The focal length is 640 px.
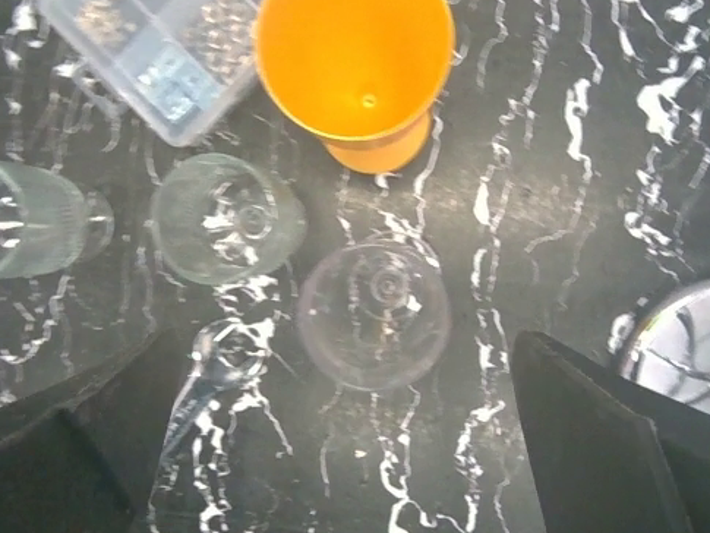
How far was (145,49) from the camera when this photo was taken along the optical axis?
1.317ft

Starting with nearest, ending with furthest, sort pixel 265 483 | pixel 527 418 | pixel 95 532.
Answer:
pixel 95 532 → pixel 527 418 → pixel 265 483

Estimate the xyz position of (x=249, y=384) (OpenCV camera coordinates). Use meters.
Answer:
(-0.074, 0.082, 0.445)

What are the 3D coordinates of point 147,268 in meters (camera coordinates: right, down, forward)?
(-0.147, 0.002, 0.448)

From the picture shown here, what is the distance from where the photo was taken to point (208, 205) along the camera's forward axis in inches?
15.83

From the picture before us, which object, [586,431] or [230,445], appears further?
[230,445]

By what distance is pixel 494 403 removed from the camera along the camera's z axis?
1.413ft

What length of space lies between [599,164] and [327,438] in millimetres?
261

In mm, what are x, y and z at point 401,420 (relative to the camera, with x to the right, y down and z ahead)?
(32, 106, 437)

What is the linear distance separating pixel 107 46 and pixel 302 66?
0.17 meters

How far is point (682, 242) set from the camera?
41.5 centimetres

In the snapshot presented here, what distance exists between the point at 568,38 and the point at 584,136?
6.5cm

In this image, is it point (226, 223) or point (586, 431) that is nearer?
point (586, 431)

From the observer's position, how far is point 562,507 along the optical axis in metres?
0.11

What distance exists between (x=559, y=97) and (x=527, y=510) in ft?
0.91

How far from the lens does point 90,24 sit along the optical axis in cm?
40.3

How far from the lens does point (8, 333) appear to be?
1.506ft

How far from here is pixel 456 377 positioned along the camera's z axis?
1.418ft

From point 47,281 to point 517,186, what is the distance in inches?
13.28

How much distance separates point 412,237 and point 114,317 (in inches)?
8.58

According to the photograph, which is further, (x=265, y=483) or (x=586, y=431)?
(x=265, y=483)

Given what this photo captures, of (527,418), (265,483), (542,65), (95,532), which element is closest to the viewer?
(95,532)

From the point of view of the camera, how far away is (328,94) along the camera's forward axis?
0.34 meters
